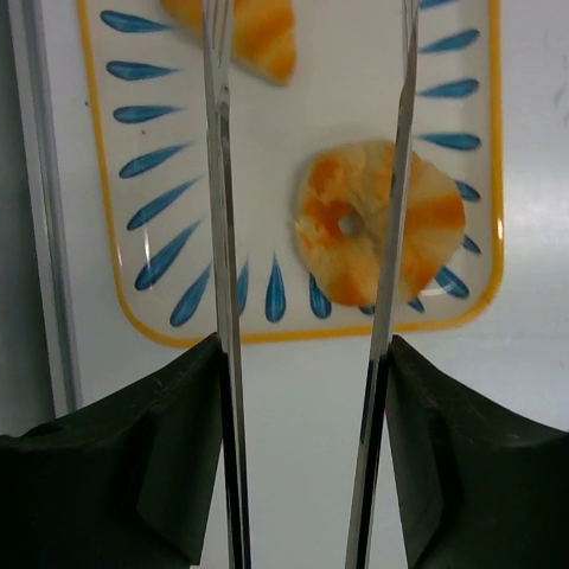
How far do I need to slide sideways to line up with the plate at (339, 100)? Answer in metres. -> 0.017 right
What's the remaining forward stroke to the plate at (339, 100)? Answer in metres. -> 0.215
